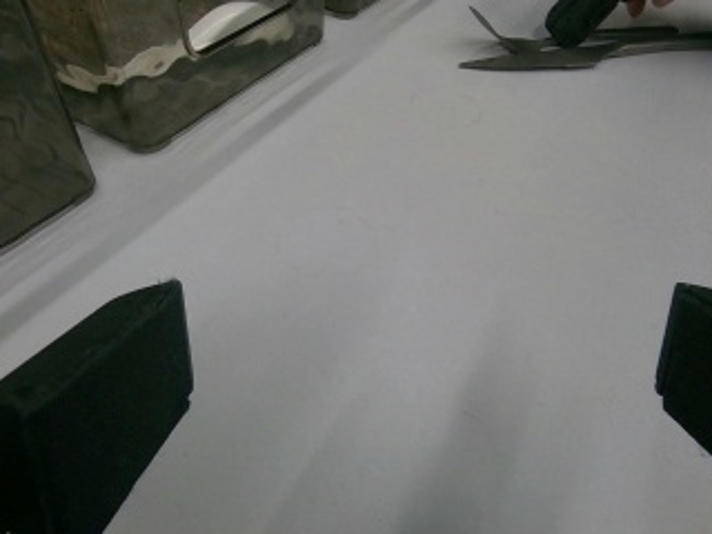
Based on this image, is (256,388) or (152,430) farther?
(256,388)

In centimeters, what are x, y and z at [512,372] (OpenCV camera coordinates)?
(5.3, 3.6, 16.0)

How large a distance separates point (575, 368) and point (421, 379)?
55mm

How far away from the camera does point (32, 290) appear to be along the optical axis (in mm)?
171

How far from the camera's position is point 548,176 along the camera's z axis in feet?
0.758

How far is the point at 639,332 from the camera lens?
174mm

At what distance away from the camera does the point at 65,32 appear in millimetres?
185

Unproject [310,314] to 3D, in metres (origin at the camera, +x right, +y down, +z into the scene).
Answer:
(-0.016, 0.017, 0.171)

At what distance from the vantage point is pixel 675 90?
29.9 centimetres

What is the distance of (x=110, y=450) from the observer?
6.8 cm

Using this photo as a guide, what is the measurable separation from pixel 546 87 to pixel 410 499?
0.253m

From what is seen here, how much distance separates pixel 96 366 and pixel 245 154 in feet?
0.574

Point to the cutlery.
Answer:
[544, 56]

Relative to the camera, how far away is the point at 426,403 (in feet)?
0.497

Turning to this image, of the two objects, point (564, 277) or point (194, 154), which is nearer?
point (564, 277)

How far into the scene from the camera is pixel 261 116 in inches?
9.74

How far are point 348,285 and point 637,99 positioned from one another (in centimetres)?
23.4

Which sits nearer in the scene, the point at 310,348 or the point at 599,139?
the point at 310,348
